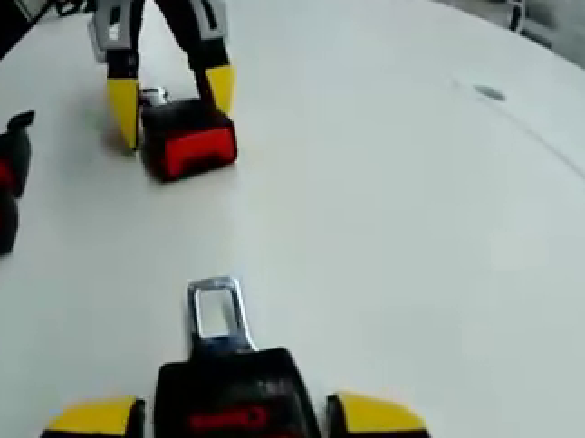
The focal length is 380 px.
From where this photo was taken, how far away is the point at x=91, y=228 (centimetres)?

About 18.8 cm.

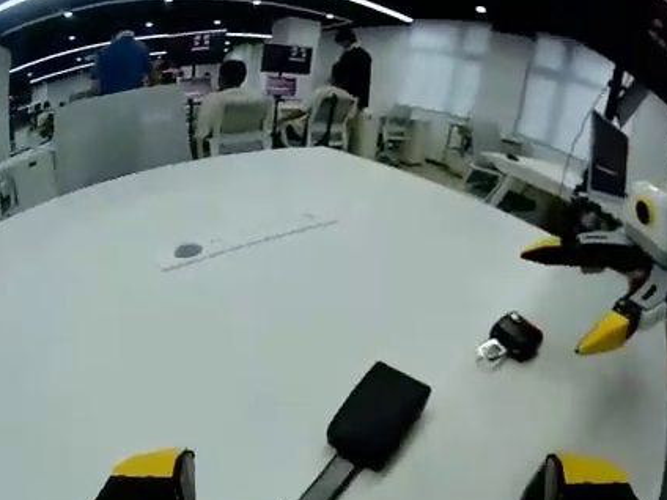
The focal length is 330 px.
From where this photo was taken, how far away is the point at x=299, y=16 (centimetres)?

About 504.4 cm.

